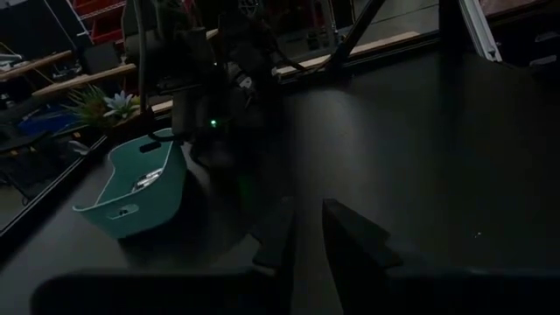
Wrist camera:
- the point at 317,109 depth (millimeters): 455
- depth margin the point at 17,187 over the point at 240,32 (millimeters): 1904
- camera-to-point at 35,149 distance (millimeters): 2177
